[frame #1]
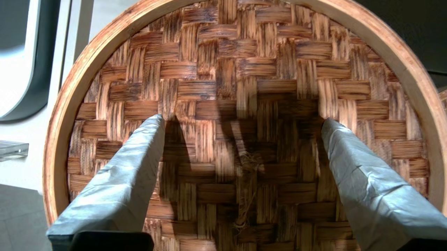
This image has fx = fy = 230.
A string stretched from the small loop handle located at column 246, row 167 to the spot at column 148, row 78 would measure 84 millimeters.
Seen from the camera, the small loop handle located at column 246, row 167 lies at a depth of 138 millimeters.
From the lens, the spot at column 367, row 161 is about 87 millimeters away.
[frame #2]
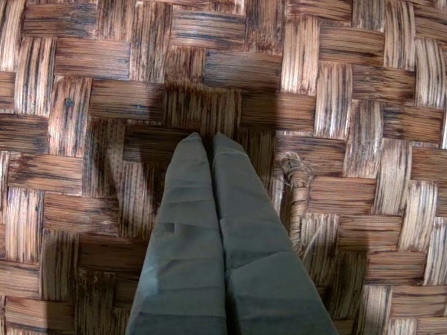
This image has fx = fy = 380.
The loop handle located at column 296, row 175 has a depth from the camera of 132 millimeters.
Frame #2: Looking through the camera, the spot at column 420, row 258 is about 146 millimeters away.
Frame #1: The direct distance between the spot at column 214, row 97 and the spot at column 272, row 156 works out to 51 millimeters.
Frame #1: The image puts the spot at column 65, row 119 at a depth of 149 millimeters.
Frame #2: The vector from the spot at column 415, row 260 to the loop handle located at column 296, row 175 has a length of 54 millimeters.
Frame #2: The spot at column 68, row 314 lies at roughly 126 millimeters from the camera.
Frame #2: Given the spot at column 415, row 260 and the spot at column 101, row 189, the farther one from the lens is the spot at column 415, row 260.
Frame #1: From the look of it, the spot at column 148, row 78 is 146 millimeters from the camera.
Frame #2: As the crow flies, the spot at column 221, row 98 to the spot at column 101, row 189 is 49 millimeters.
